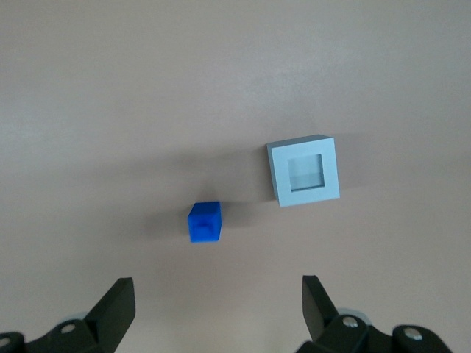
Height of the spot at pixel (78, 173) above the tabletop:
0.0 inches
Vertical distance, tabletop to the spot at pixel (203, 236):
3.1 inches
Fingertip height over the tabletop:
13.6 inches
